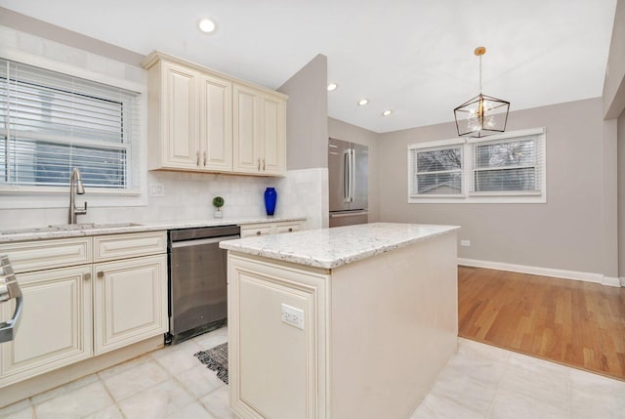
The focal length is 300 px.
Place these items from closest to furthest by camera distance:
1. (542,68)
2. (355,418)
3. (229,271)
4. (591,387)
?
(355,418)
(229,271)
(591,387)
(542,68)

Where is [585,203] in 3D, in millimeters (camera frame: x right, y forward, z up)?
(3505, 3850, 75)

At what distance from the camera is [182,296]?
2338 mm

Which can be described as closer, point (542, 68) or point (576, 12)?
point (576, 12)

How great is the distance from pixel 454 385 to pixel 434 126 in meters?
4.25

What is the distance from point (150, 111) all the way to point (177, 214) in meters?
0.95

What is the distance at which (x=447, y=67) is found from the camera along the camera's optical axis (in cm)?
353

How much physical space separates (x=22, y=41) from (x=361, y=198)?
369 cm

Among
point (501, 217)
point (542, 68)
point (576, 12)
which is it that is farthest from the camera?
point (501, 217)

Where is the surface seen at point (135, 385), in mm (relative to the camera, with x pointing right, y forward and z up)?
(-1084, 1833, -1075)

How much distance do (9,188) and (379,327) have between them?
2526 mm

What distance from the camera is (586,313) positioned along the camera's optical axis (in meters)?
2.88

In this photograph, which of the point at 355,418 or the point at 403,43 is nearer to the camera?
the point at 355,418

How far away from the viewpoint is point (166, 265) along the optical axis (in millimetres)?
2248

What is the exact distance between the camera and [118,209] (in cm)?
253

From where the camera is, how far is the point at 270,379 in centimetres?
128

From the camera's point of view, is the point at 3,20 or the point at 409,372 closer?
the point at 409,372

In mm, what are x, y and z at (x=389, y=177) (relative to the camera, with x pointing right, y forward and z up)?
(1441, 5637, 606)

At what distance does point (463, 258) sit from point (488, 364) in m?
3.11

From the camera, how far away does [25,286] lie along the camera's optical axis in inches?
66.4

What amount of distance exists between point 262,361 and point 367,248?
682 mm

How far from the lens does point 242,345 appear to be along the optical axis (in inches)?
55.7

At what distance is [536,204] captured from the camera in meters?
4.20
